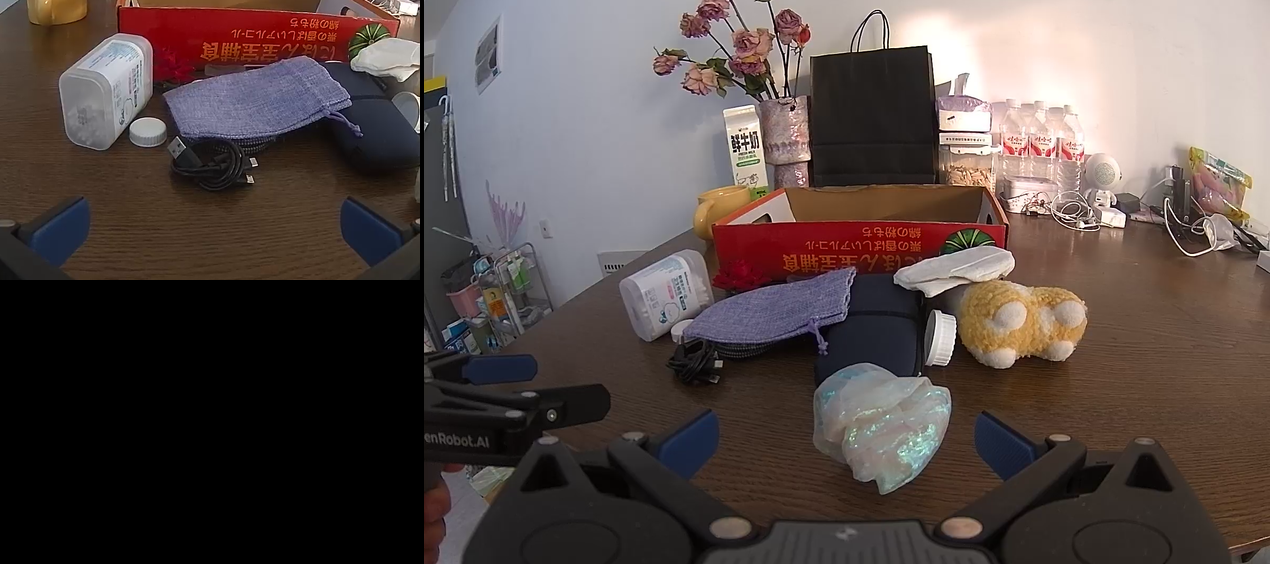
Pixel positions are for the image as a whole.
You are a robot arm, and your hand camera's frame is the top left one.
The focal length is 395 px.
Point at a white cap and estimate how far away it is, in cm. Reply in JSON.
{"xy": [147, 132], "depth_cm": 29.7}
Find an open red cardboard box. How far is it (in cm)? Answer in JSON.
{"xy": [245, 28], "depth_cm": 40.3}
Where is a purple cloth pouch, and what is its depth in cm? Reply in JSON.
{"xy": [256, 102], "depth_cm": 32.6}
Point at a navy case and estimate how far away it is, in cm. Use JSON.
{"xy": [372, 131], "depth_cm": 28.6}
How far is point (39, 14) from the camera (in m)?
0.488
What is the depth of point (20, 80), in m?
0.380
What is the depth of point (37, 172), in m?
0.259
